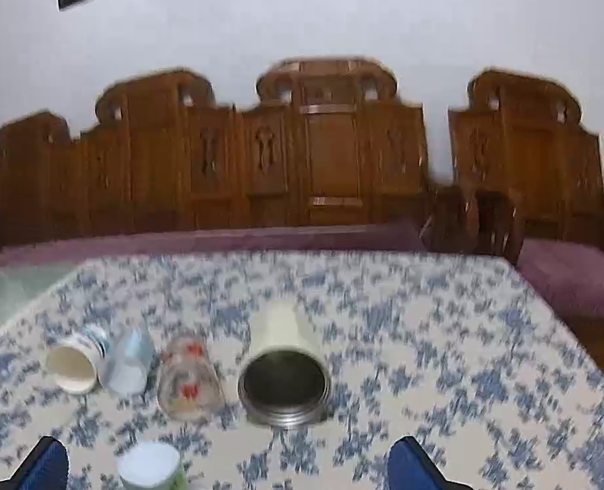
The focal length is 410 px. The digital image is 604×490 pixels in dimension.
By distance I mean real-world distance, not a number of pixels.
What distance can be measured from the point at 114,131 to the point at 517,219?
1.507 m

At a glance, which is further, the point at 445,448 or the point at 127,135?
the point at 127,135

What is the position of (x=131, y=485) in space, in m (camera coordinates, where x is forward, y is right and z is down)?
(0.234, -0.119, 0.169)

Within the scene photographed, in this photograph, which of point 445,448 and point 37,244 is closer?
point 445,448

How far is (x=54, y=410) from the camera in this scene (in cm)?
38.3

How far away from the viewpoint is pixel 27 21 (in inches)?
57.66

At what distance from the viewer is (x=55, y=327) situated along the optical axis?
0.580 meters

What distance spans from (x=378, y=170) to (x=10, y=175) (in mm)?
1692

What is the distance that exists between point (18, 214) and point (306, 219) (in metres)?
1.379

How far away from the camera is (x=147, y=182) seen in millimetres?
1558

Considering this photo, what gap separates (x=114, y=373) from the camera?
0.418m

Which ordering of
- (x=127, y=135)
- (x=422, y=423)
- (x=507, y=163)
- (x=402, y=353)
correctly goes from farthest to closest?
(x=127, y=135) > (x=507, y=163) > (x=402, y=353) > (x=422, y=423)

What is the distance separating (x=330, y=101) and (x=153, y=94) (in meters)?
0.697

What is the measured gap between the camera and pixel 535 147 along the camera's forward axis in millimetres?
1385

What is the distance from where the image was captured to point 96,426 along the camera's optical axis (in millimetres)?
362

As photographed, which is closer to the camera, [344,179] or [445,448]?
[445,448]

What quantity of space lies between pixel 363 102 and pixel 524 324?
1.101m

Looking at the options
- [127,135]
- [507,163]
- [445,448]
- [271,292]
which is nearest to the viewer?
[445,448]

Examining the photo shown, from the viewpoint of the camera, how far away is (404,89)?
4.772 feet

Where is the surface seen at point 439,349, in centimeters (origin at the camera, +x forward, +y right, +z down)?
(50.8, 18.6, 13.0)

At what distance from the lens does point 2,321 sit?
2.017 ft

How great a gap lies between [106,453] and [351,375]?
0.289 meters

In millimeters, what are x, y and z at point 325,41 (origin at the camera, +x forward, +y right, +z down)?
(1440, 120, -791)
